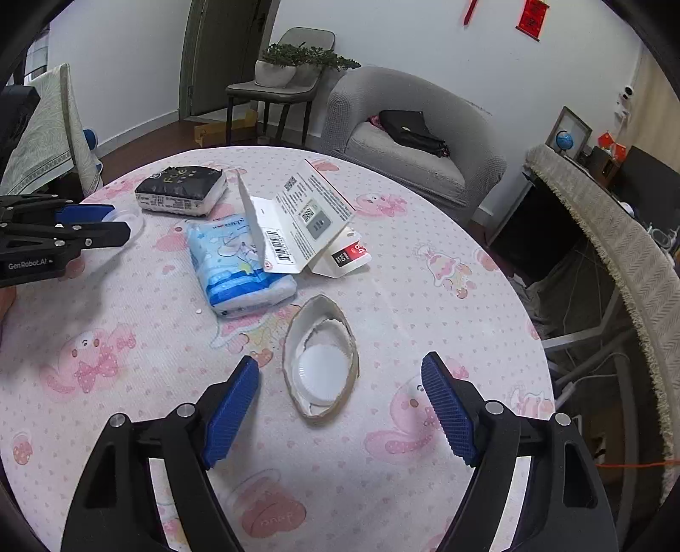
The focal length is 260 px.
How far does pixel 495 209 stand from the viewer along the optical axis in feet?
4.490

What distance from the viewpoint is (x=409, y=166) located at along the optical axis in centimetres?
85.3

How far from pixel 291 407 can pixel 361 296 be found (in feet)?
0.283

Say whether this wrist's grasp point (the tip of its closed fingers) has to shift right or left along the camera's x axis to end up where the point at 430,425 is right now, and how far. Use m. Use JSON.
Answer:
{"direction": "right", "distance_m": 0.050}

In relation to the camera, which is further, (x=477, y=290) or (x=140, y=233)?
(x=477, y=290)

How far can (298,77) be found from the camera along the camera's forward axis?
1.072 metres

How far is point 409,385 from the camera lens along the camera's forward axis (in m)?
0.140

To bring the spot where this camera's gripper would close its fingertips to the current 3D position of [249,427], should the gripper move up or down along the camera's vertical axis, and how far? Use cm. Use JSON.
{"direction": "down", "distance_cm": 3.1}

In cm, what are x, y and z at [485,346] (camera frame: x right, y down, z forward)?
(11.0, 4.6, 17.2)

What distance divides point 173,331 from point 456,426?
5.66 inches

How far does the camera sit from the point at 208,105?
1.765m

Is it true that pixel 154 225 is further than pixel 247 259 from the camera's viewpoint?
Yes

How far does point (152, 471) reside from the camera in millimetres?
74

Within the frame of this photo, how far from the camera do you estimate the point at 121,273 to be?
133 millimetres

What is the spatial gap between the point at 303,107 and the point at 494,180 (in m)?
1.221

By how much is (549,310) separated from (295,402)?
149.0cm

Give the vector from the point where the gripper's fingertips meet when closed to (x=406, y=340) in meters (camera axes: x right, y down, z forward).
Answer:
(0.041, -0.002, 0.031)

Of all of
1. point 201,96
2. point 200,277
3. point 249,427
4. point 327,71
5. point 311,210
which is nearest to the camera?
point 249,427

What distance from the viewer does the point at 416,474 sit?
10.6cm

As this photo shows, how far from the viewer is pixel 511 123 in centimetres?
99.2

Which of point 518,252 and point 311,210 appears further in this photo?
point 518,252

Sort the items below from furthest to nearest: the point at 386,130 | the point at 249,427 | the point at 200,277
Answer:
the point at 386,130
the point at 200,277
the point at 249,427

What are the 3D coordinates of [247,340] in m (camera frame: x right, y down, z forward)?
(-0.050, 0.030, 0.134)

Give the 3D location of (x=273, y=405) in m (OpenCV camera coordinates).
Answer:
(-0.033, 0.059, 0.116)

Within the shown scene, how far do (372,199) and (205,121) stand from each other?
2.194 metres

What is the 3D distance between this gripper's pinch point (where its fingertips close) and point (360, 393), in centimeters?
2.3

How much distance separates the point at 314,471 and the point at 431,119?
4.602 feet
